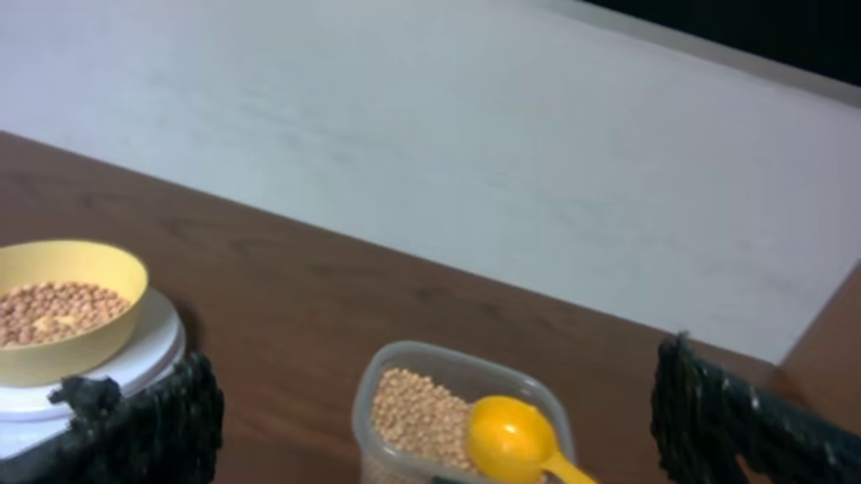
Before approaching the scale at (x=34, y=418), the arm must first move 9.8 in to the left and 5.8 in down.
Before approaching the yellow spoon, the arm must first move 2.4 in to the right and 7.5 in down.
The bowl at (x=51, y=261) lies to the gripper's left.
The approach depth from the fingertips to the scale is about 5.1 in.
